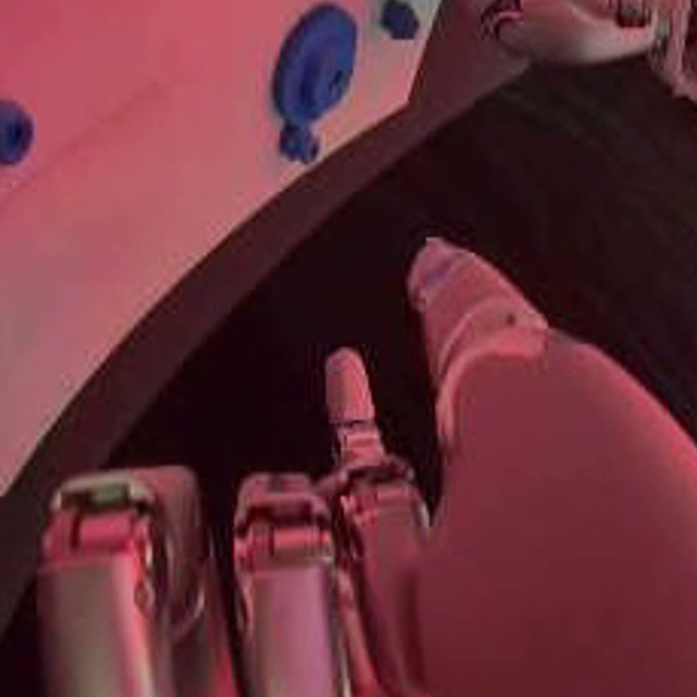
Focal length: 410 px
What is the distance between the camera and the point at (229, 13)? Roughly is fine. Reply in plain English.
Measured from the camera, the point at (229, 13) is 7 inches away.

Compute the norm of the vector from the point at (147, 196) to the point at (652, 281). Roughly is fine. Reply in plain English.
The actual distance between the point at (147, 196) and the point at (652, 281) is close to 55 inches.

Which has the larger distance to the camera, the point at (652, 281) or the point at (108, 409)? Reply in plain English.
Out of the point at (652, 281) and the point at (108, 409), the one further from the camera is the point at (652, 281).

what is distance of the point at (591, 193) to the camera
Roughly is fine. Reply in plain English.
Along the camera's viewing axis, the point at (591, 193) is 48 inches out.

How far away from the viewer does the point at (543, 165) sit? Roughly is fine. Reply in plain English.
In camera coordinates, the point at (543, 165) has a depth of 47 inches.

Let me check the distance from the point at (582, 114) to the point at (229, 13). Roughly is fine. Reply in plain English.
The real-world distance between the point at (582, 114) and the point at (229, 13) is approximately 69 inches.

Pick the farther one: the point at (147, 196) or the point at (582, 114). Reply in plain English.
Depth comparison of the point at (147, 196) and the point at (582, 114): the farther is the point at (582, 114).

